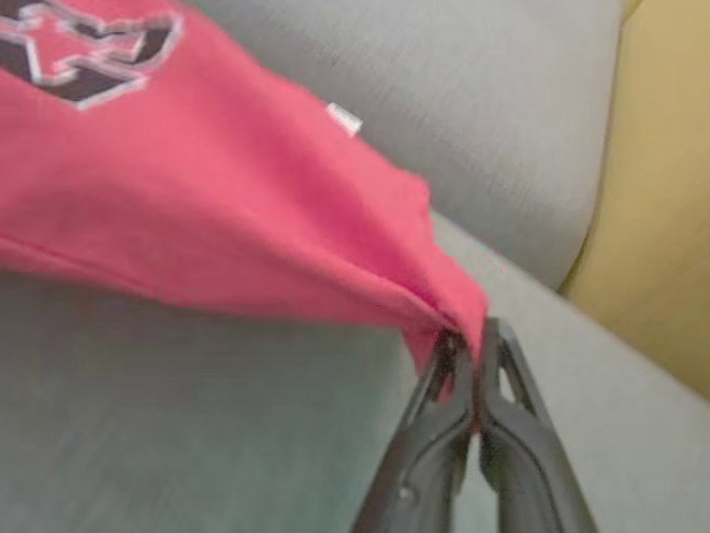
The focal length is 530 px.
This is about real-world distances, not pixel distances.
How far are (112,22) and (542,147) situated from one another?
41.1 cm

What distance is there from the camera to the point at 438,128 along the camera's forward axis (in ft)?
1.52

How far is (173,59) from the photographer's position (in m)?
0.21

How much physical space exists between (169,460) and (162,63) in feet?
0.44

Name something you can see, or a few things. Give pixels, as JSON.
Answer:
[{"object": "red garment", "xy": [134, 183]}]

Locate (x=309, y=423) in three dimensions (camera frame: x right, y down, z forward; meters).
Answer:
(-0.015, 0.056, 0.199)

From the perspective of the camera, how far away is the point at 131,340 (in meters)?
0.19

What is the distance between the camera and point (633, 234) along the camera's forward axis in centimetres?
41.4

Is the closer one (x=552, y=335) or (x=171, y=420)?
(x=171, y=420)

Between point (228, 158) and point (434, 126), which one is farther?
point (434, 126)

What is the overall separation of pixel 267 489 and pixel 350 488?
0.03m

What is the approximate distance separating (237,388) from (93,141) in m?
0.09

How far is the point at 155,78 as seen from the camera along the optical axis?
0.20 metres

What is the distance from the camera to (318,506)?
18.3cm

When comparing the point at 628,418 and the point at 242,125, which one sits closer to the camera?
the point at 242,125

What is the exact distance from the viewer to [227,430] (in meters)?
0.19

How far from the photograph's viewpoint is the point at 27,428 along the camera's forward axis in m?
0.17

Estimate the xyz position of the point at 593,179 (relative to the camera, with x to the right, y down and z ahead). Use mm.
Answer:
(252, -92, 533)
